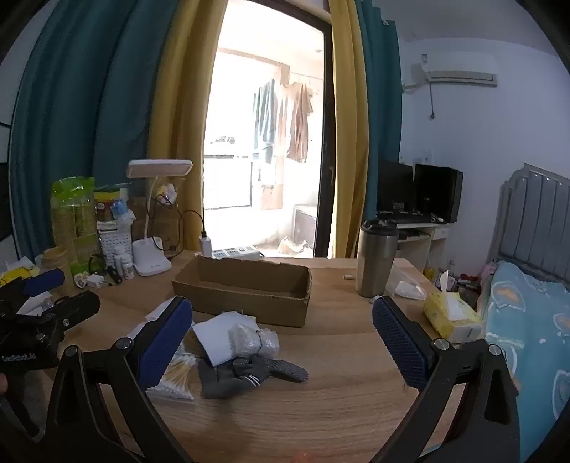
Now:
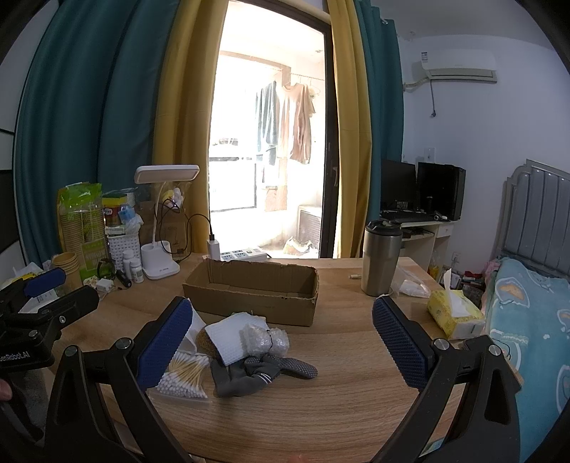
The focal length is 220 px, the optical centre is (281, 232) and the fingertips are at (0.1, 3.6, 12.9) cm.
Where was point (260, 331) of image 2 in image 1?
[249, 332]
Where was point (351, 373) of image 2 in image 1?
[343, 376]
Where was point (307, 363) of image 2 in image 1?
[298, 366]
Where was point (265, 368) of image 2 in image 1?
[253, 370]
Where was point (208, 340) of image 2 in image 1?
[196, 340]
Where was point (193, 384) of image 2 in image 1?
[179, 384]
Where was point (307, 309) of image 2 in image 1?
[299, 309]
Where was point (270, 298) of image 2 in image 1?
[261, 297]
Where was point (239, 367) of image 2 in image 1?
[227, 368]
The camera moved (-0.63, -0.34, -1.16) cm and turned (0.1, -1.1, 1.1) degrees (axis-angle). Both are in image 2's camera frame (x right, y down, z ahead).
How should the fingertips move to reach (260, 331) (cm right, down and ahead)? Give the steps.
In image 1: (249, 332)
Lens distortion: small
Corrected for the turn = (249, 332) rotated by (-0.1, 1.1, -1.1) degrees = (255, 333)
Parallax in x = 255 − 260 = -5 px, too small to triangulate
Depth ≈ 30.0 cm
Right of the camera ≈ -3.1 cm
Down from the camera ≈ 14.6 cm
From the fingertips = (right, down, depth) − fingertips = (-3.1, 14.6, 30.0) − (0.1, 3.6, 12.9) = (-3.2, 11.0, 17.1) cm
Between the fingers? no
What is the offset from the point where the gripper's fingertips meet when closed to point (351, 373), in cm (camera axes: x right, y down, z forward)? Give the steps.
In image 1: (343, 376)
Lens distortion: too large to triangulate
Depth ≈ 26.4 cm
Right of the camera ≈ 10.4 cm
Down from the camera ≈ 20.8 cm
From the fingertips = (right, down, depth) − fingertips = (10.4, 20.8, 26.4) − (0.1, 3.6, 12.9) = (10.3, 17.2, 13.5) cm
Between the fingers? no
